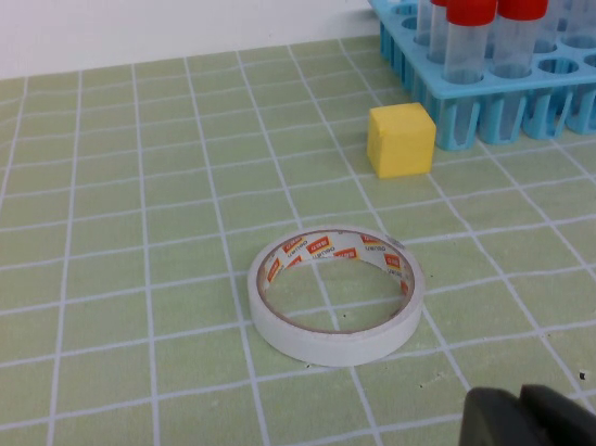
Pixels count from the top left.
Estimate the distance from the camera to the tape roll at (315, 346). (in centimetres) Somewhere near 33.1 cm.
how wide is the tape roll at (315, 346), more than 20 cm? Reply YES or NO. NO.
